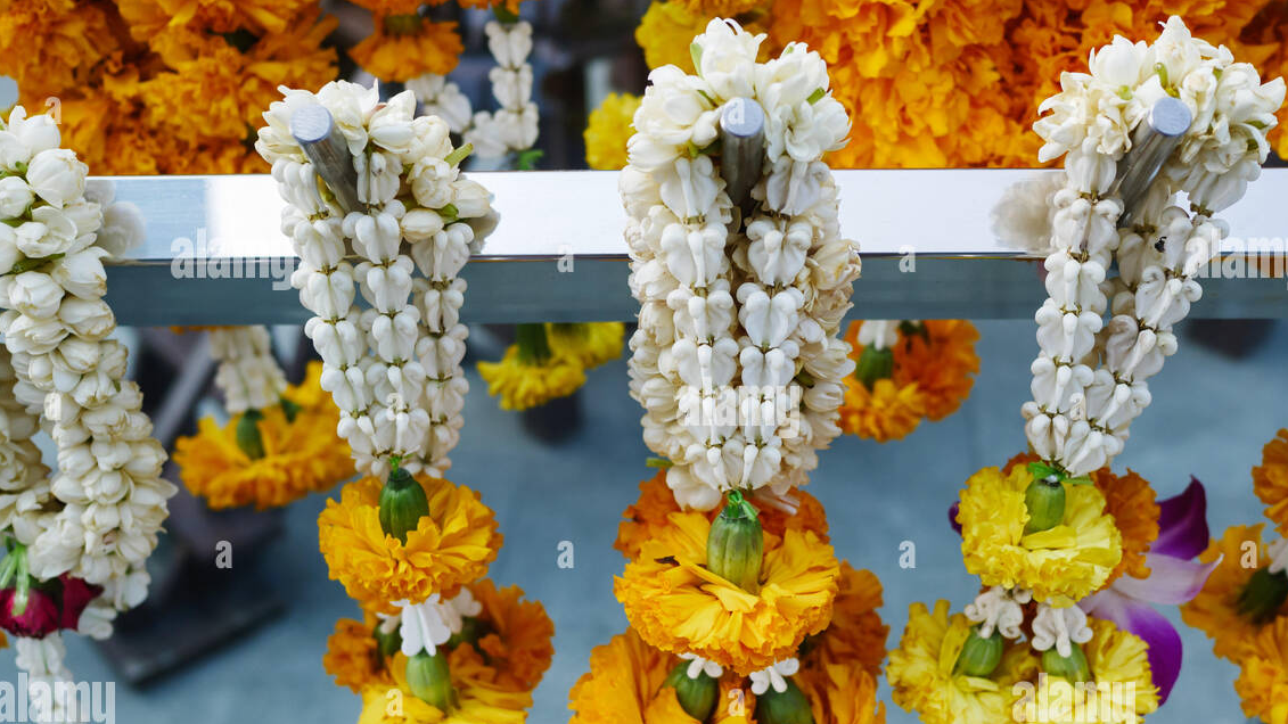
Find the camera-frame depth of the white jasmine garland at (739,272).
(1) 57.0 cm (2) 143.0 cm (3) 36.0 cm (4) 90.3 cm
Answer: 3
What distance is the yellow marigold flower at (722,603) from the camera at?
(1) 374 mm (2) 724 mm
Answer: 1
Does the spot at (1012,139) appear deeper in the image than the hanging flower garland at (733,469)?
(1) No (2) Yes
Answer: 2
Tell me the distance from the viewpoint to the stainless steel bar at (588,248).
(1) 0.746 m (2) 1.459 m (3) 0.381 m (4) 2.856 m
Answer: 3
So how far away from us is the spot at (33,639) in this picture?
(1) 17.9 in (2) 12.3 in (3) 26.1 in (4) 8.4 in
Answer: 1
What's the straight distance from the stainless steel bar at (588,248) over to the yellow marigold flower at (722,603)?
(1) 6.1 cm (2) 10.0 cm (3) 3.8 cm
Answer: 2
